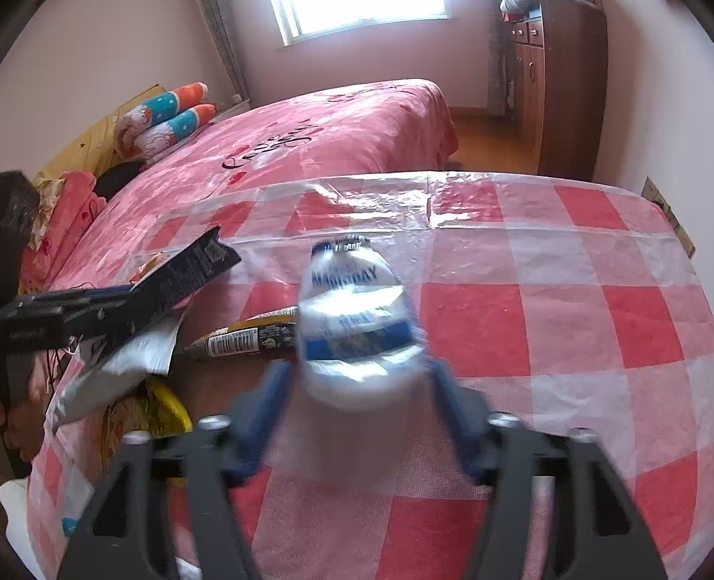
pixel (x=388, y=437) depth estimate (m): 0.110
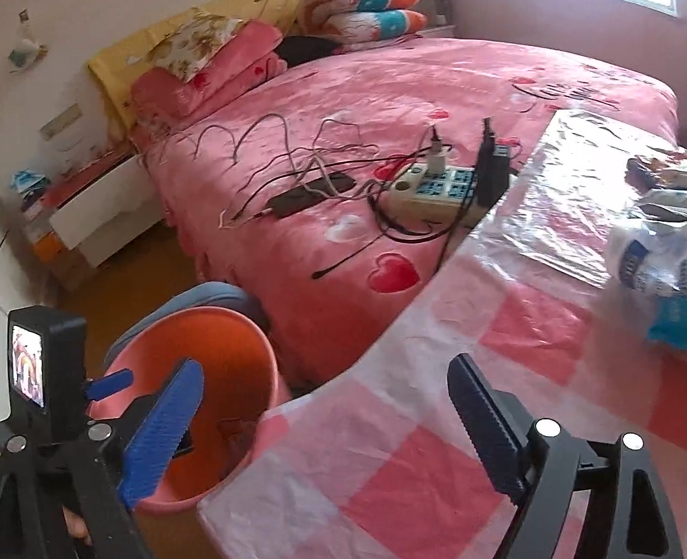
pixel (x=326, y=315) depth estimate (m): 0.349
